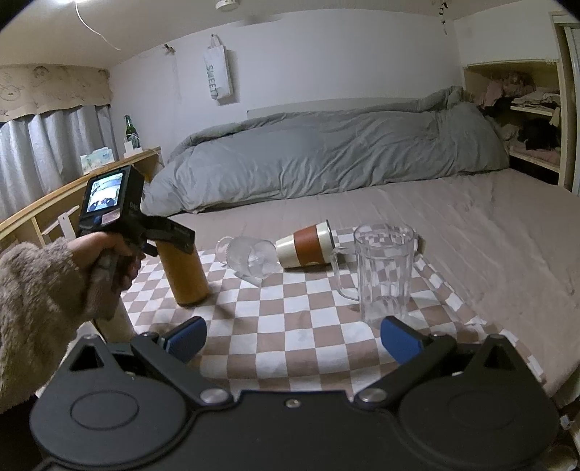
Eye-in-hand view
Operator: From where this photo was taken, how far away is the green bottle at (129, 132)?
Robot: The camera is separated from the green bottle at (129, 132) by 124.0 cm.
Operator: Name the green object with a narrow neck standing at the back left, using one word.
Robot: Bottle
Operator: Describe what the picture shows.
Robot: A person's arm in a fuzzy sleeve holds a dark handheld device over a checkered surface with cups and clear handled vessels, in a room with bedding at the back.
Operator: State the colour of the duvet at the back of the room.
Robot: The duvet is grey.
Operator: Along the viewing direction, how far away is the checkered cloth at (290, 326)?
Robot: Relative to the camera, the checkered cloth at (290, 326) sits at a depth of 37.1 cm.
